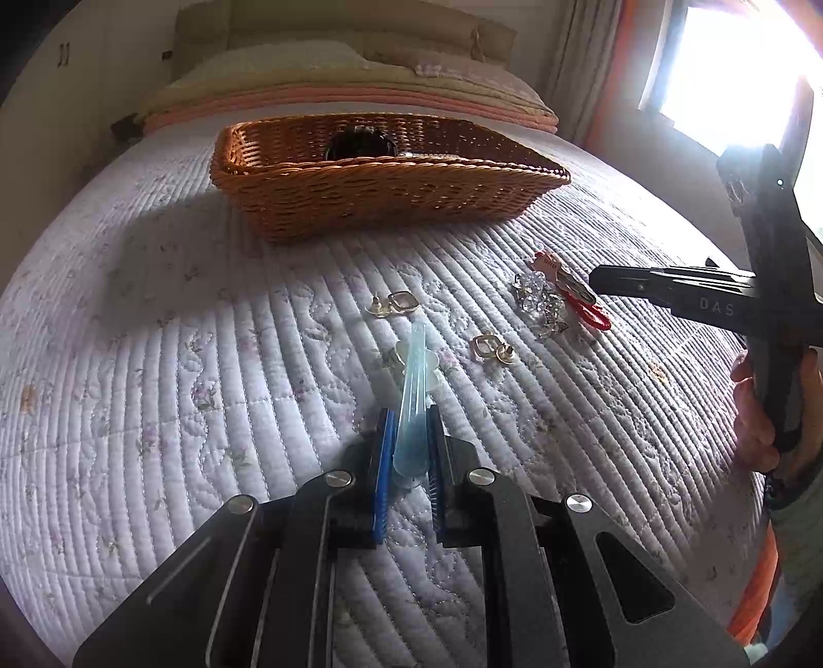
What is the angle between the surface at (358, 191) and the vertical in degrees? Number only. 34
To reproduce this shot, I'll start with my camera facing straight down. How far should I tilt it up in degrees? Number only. 44
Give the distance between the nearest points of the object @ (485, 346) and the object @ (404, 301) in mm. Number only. 34
